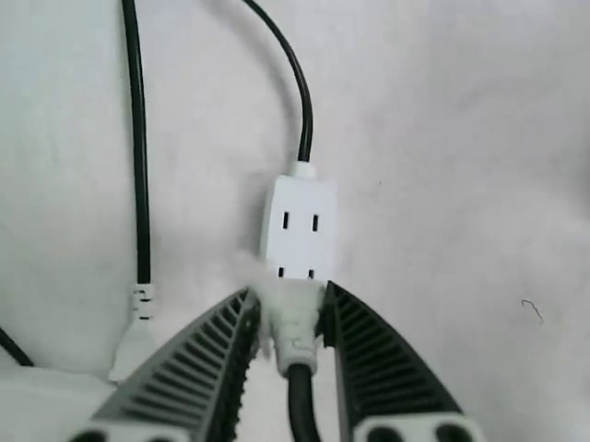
**Question:** Give me the depth of the point at (x=550, y=193). Use centimeters.
**Answer:** 18 cm

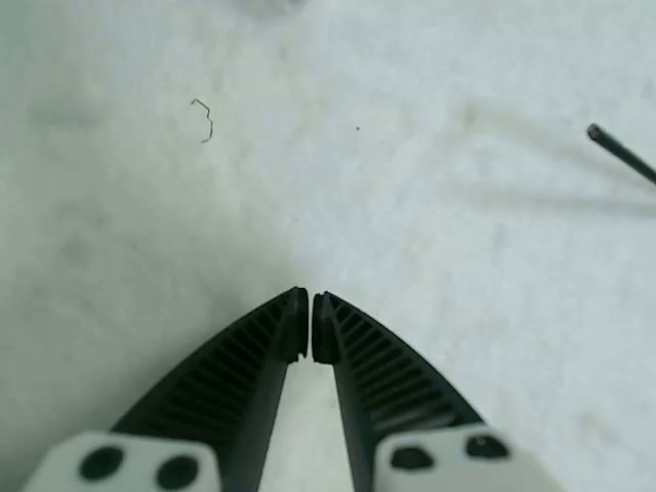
**Question:** Give me the depth of the point at (x=449, y=402). Use centimeters.
**Answer:** 9 cm

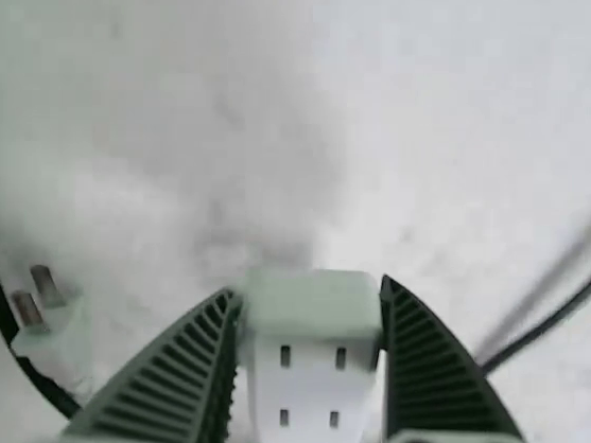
**Question:** Give me the depth of the point at (x=219, y=300). Use centimeters.
**Answer:** 12 cm

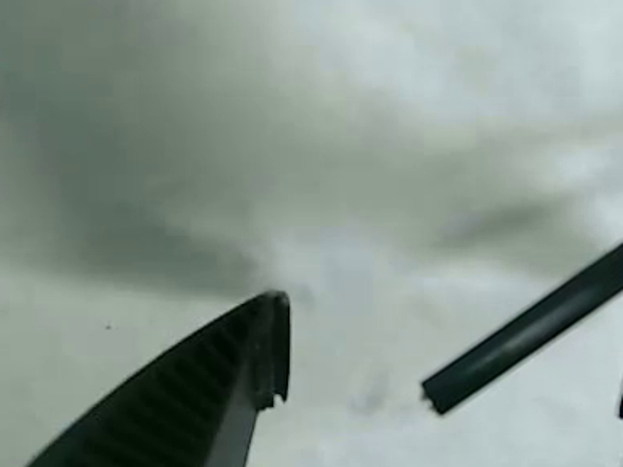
**Question:** Give me the depth of the point at (x=44, y=343). Use centimeters.
**Answer:** 21 cm

